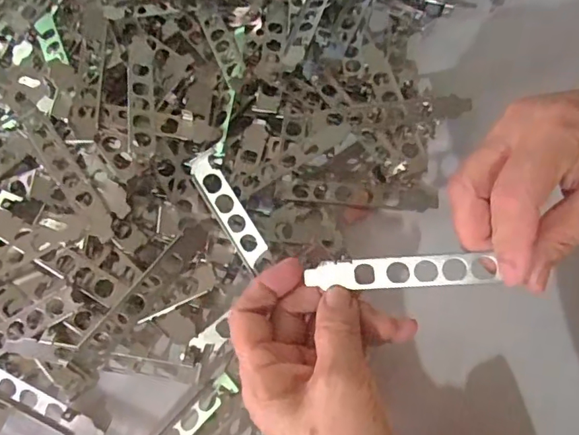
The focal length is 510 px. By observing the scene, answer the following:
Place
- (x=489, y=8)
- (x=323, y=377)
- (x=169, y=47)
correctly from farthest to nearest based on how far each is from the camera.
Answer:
(x=489, y=8)
(x=169, y=47)
(x=323, y=377)

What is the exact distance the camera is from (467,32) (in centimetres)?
44.8

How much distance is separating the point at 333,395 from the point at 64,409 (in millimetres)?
182

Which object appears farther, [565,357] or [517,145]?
[565,357]

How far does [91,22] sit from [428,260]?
31.2cm

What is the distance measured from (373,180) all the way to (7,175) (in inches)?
10.71

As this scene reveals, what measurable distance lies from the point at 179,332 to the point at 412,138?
0.225 m

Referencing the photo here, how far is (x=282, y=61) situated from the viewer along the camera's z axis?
40.0 centimetres

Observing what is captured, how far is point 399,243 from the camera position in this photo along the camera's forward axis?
377mm

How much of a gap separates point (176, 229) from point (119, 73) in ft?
0.435

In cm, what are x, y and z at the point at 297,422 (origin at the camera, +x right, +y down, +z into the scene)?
(0.4, 10.0, 24.8)

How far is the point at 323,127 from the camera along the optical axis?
0.378 meters

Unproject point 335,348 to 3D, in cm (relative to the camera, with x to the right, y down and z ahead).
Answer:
(2.3, 6.7, 25.8)

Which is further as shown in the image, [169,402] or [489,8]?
[489,8]

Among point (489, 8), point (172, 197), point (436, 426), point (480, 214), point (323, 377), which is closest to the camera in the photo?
point (323, 377)

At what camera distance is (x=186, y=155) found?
0.362 m

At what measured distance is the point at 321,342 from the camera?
26.6 centimetres

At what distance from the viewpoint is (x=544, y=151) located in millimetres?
246

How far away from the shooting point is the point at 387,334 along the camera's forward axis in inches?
11.33

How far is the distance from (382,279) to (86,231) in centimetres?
19.7

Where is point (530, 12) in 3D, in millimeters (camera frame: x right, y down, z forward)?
(221, -187, 465)

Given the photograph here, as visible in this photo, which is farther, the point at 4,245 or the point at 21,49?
the point at 21,49

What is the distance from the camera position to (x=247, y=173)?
0.369m
